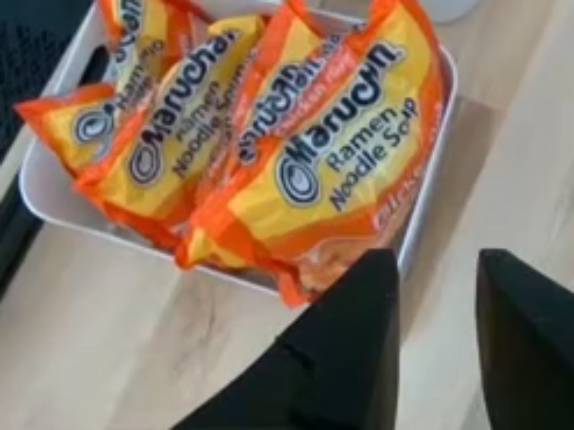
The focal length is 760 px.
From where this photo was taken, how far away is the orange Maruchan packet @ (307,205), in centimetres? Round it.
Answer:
31 centimetres
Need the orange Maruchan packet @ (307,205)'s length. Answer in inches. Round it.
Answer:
5 inches
